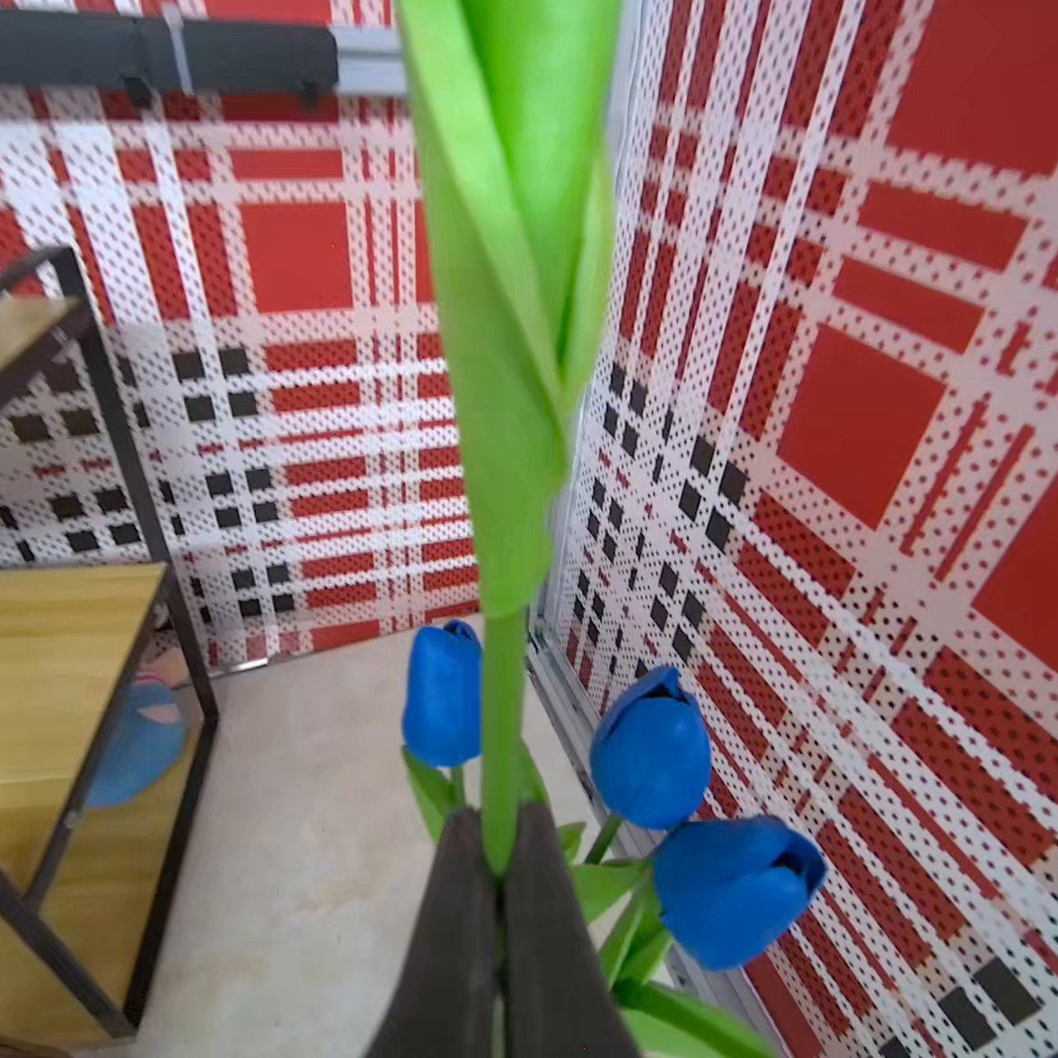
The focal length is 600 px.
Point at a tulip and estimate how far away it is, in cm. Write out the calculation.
Position in the image: (740, 872)
Endpoints: (674, 936), (785, 825)
Size in pixels = sqrt((785 - 674)**2 + (936 - 825)**2) = 157 px
Physical size ~ 4.2 cm
Depth = focal length * physical size / size in pixels = 600 * 4.2 / 157 = 16.1 cm
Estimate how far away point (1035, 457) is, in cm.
22.1
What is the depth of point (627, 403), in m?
0.473
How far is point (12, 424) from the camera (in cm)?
42.3
